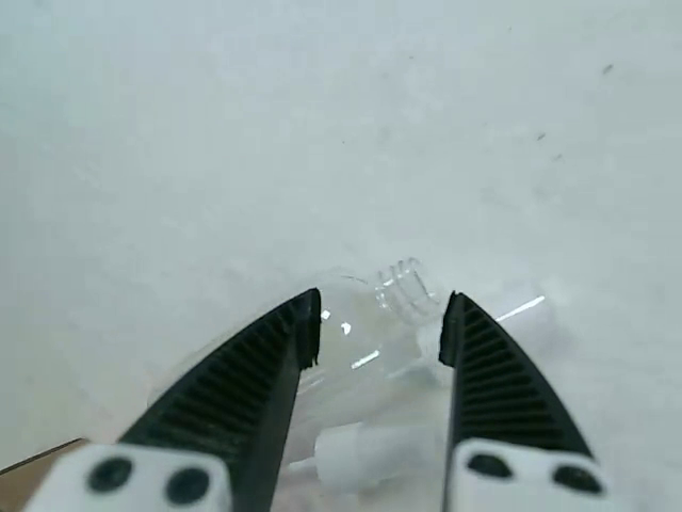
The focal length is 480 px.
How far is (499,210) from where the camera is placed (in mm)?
170

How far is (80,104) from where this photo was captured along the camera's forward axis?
267mm

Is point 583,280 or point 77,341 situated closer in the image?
point 583,280

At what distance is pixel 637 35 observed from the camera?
0.502 ft

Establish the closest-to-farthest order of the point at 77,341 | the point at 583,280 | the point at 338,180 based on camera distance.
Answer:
the point at 583,280, the point at 338,180, the point at 77,341

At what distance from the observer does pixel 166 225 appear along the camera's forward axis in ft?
0.782

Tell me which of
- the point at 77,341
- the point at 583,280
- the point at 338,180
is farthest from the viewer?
the point at 77,341

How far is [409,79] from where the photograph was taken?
7.24 inches

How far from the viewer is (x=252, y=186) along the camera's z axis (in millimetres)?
214

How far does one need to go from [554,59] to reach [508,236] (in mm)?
61

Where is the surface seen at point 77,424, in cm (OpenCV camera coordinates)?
(-15.1, 9.1, 26.3)

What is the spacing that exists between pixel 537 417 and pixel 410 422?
3.97 inches

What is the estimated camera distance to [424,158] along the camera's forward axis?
0.181 meters

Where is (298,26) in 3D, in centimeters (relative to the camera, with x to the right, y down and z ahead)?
(-2.3, -9.8, 20.4)

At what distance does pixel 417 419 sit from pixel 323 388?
41 mm

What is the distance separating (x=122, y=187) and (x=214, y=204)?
2.56 inches

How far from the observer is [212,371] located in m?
0.101

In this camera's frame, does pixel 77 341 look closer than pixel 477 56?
No

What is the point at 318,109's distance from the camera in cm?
20.0

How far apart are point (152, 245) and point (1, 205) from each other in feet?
0.431

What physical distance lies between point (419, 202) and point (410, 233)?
0.040 ft

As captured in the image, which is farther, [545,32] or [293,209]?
[293,209]

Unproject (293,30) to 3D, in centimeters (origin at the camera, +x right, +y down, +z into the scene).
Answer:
(-2.5, -9.6, 20.5)
